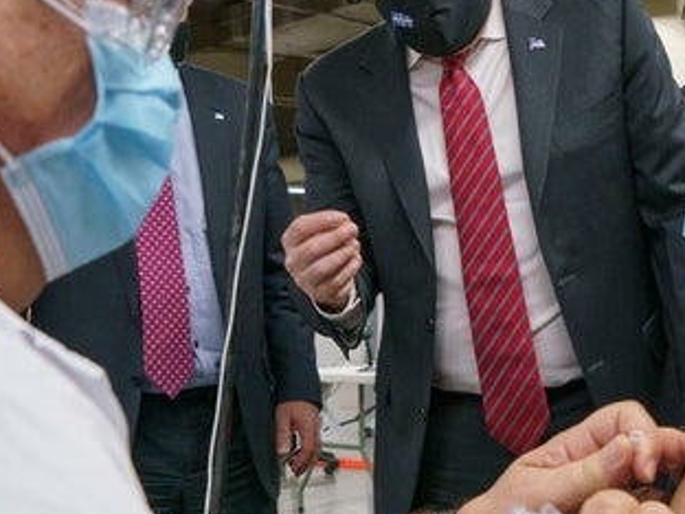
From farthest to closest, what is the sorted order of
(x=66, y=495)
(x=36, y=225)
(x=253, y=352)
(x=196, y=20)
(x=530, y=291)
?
1. (x=196, y=20)
2. (x=253, y=352)
3. (x=530, y=291)
4. (x=36, y=225)
5. (x=66, y=495)

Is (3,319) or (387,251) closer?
(3,319)

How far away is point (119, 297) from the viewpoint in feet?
6.51

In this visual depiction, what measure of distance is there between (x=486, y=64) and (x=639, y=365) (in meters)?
0.57

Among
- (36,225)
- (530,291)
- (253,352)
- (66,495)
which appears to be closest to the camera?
(66,495)

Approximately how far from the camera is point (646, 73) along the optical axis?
1.76 metres

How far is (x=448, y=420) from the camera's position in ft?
5.85

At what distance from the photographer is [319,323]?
1.90 metres

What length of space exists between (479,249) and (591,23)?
1.40ft

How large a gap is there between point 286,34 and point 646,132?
20.1ft

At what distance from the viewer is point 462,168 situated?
1.76m

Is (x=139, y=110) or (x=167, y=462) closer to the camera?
(x=139, y=110)

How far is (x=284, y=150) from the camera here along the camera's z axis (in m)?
11.3

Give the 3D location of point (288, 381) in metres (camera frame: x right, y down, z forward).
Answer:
(-0.11, 0.26, 2.25)

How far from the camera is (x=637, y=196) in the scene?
1.76 meters

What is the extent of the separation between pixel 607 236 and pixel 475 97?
1.04 feet

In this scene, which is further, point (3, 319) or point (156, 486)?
point (156, 486)

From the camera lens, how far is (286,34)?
7.66m

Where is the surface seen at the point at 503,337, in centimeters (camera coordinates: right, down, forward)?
(26, 13, 170)

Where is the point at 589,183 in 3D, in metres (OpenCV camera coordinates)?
(0.40, -0.12, 1.72)

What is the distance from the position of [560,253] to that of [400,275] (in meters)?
0.27

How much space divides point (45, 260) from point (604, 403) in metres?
1.14

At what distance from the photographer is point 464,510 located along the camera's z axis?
1070mm
